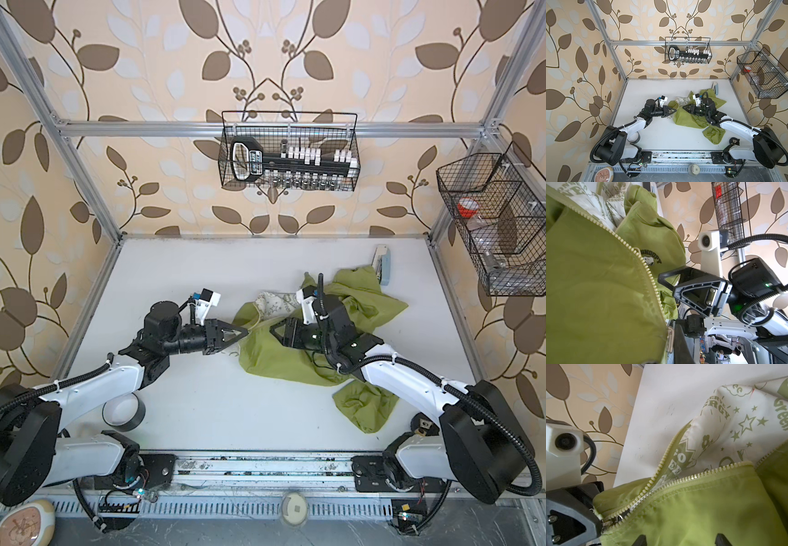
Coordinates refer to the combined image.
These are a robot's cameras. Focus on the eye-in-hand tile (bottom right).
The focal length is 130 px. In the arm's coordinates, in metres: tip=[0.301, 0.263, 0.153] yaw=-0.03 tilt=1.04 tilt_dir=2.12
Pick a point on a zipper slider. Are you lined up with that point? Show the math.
Zipper slider: pixel (620, 518)
Where the gripper would land if lowered straight down: (719, 534)
Gap right in the image ≈ -0.079 m
Gap up in the image ≈ 0.015 m
Image right, in the arm's axes = (cos(yaw), sin(yaw)) = (cos(-0.03), sin(-0.03)) = (1.000, -0.030)
Image up, in the arm's axes = (-sin(yaw), cos(yaw)) = (0.030, 1.000)
Move = gap right * image right + gap up * image up = -0.079 * (1.000, -0.030) + 0.015 * (0.030, 1.000) = (-0.079, 0.017) m
Goal = tip + move = (0.301, 0.263) + (-0.079, 0.017) = (0.222, 0.280) m
Length of the move = sqrt((-0.079)^2 + 0.017^2) = 0.081 m
Lined up (within 0.02 m)? 0.081 >= 0.02, so no
